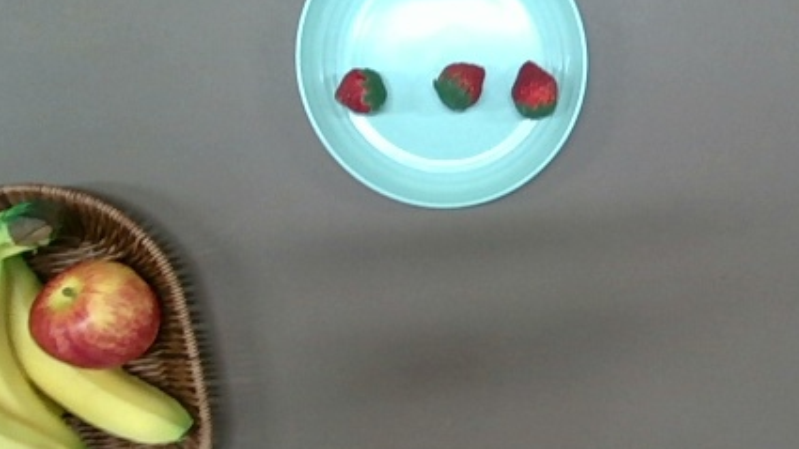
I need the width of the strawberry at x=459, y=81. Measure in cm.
about 3.0 cm
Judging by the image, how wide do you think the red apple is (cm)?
about 7.3 cm
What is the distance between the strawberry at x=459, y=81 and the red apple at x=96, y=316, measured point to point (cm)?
about 28.8 cm
